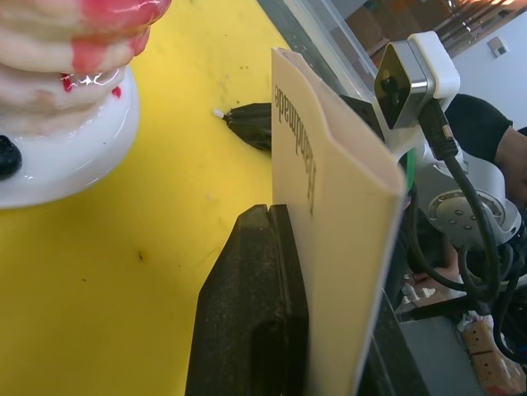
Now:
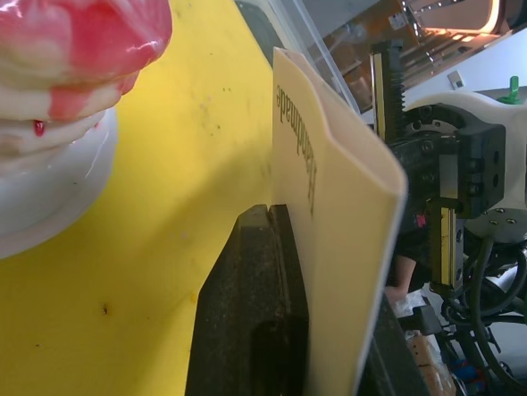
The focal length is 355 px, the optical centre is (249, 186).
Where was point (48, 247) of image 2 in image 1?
[87, 200]
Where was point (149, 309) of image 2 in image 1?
[181, 258]
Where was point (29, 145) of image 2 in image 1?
[60, 101]
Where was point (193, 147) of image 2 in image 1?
[215, 121]
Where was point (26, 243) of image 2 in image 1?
[66, 189]
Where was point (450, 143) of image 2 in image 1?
moved
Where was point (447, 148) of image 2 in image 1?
moved
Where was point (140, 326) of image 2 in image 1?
[174, 271]
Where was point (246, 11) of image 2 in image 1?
out of view
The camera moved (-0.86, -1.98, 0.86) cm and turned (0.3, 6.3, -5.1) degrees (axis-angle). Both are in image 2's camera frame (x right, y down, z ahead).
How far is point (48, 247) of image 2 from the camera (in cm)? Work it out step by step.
In image 1: (87, 200)
Lens distortion: small
With the camera's turn undone = (87, 200) rotated by (-0.3, -6.3, 5.1) degrees = (36, 186)
Parallax in y = 186 − 247 = -61 px
Pixels from centre = 186 − 186 = 0 px
Depth = (focal length × move down − pixels from centre × move ahead) ÷ parallax = (355 × (-1.98) − 0 × 0.86) ÷ (-61) = (-702.9 − 0) ÷ (-61) = -702.9 ÷ (-61) = 11.5 cm
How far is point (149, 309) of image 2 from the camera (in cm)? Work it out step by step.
In image 1: (181, 258)
Lens distortion: small
With the camera's turn undone = (181, 258) rotated by (-0.3, -6.3, 5.1) degrees = (133, 254)
Parallax in y = 254 − 309 = -55 px
Pixels from centre = 254 − 186 = 68 px
Depth = (focal length × move down − pixels from centre × move ahead) ÷ parallax = (355 × (-1.98) − 68 × 0.86) ÷ (-55) = (-702.9 − 58.48) ÷ (-55) = -761.38 ÷ (-55) = 13.8 cm
